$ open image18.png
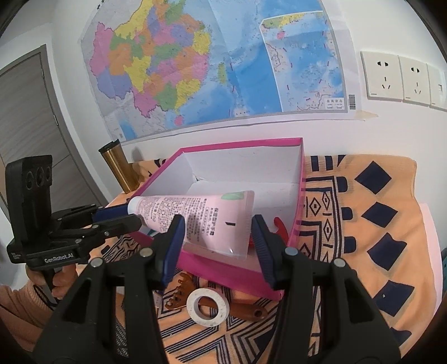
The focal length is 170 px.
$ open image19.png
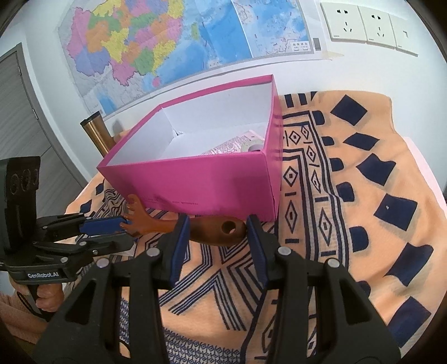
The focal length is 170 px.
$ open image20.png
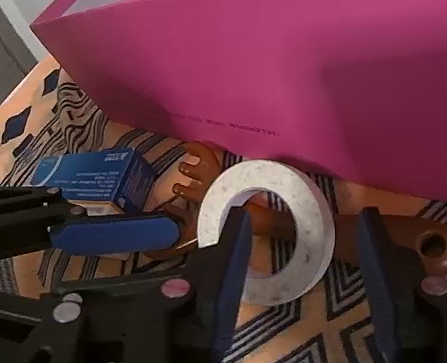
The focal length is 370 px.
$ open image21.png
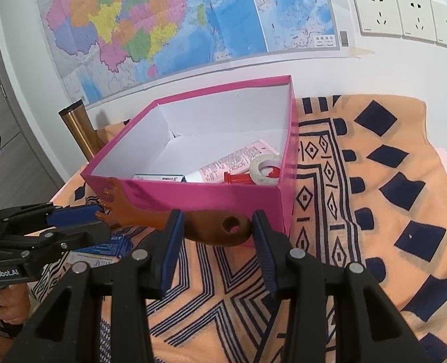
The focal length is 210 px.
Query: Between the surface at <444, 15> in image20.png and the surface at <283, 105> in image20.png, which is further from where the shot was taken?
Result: The surface at <283, 105> in image20.png.
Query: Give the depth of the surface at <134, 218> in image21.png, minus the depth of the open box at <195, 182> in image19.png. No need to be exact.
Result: -3 cm.
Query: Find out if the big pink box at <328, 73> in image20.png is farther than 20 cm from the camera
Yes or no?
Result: No.
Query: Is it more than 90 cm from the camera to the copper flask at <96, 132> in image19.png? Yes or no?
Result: No.
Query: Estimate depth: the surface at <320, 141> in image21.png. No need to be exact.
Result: ~32 cm.
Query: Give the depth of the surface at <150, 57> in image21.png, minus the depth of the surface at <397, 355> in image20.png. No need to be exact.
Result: 33 cm.
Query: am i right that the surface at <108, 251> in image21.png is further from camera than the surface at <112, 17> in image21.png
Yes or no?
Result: No.
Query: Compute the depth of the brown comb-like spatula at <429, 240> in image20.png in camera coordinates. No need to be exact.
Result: ~12 cm.
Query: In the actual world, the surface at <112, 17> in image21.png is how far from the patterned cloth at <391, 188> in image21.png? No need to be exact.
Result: ~66 cm.
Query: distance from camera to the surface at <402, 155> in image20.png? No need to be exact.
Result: ~12 cm.
